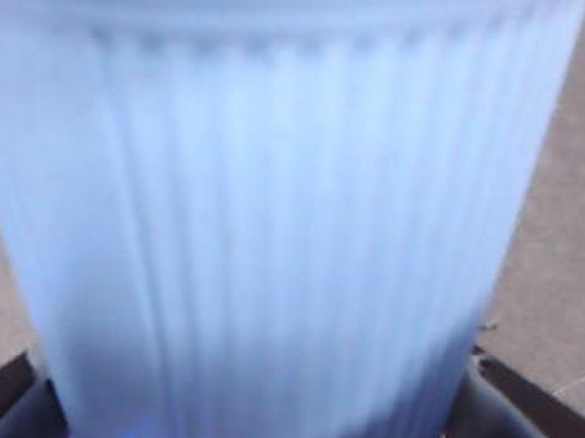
From the camera, how far is the cup at (x=258, y=194)?
Options: 10.3 centimetres | 6.3 centimetres
6.3 centimetres
Tell me the depth offset from the spot at (x=347, y=172) to the spot at (x=562, y=257).
Options: 79.9 centimetres | 47.5 centimetres
47.5 centimetres
Report the depth value at the spot at (x=80, y=366).
Options: 3.9 centimetres | 12.5 centimetres | 8.5 centimetres | 5.7 centimetres
8.5 centimetres
Looking at this photo, what's the depth of the spot at (x=451, y=136)?
Options: 10.7 centimetres | 6.5 centimetres | 17.6 centimetres | 29.1 centimetres
6.5 centimetres
Looking at this photo, what's the depth of the spot at (x=445, y=154)?
Options: 2.3 centimetres | 6.6 centimetres | 1.4 centimetres | 3.9 centimetres
6.6 centimetres
Estimate the distance between the camera and the spot at (x=375, y=338).
Options: 7.8 centimetres | 4.6 centimetres
7.8 centimetres
